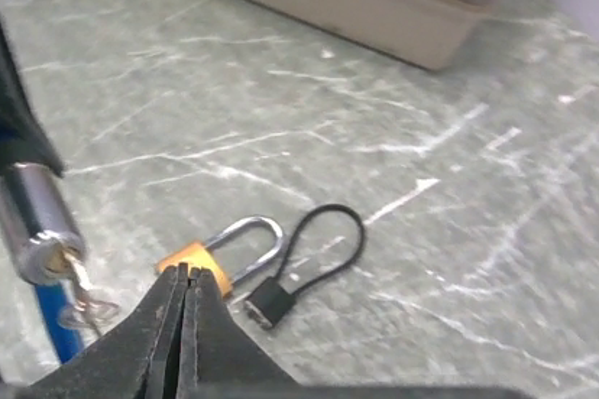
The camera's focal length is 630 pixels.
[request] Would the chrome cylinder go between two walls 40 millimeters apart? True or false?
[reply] true
